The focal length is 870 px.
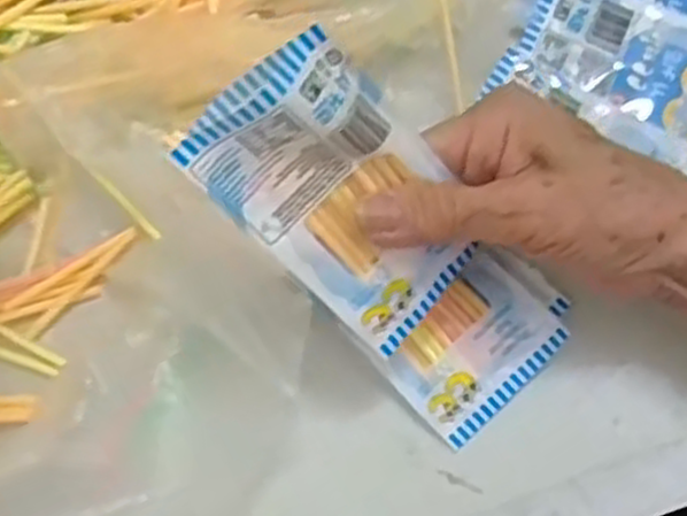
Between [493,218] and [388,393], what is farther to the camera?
[388,393]

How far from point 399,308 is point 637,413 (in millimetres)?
108

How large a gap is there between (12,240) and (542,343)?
239 millimetres

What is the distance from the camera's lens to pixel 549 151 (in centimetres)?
29.0

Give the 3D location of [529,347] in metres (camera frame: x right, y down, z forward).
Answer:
(0.075, 0.036, 0.344)

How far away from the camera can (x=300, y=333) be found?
344 mm

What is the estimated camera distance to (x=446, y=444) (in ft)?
1.141

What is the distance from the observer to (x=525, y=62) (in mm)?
386

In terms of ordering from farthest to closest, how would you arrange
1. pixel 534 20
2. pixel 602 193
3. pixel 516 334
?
1. pixel 534 20
2. pixel 516 334
3. pixel 602 193

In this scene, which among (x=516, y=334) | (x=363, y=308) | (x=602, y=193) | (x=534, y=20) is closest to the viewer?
(x=602, y=193)

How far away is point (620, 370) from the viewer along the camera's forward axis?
0.342 metres

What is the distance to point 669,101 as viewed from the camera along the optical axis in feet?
1.223

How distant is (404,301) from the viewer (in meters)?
0.318

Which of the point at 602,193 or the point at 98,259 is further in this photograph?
the point at 98,259

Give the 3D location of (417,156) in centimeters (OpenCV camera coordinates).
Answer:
(2.6, -3.3, 29.8)

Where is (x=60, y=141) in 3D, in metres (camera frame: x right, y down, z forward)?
(-0.111, -0.044, 0.379)

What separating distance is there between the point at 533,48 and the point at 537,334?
128 mm

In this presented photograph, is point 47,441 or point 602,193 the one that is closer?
point 602,193

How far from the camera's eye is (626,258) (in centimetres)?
28.3

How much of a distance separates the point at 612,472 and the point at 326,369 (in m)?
0.125

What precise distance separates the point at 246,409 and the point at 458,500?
94mm

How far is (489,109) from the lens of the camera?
29.8 centimetres

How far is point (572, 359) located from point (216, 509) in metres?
0.159
